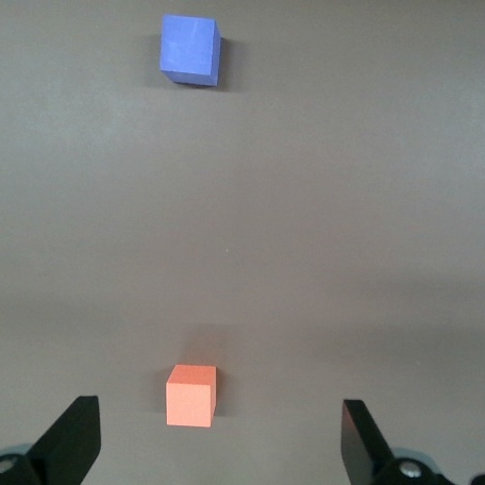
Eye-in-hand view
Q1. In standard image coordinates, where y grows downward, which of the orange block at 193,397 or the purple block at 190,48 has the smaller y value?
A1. The purple block.

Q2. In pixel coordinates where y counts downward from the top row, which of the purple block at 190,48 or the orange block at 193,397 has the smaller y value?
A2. The purple block.

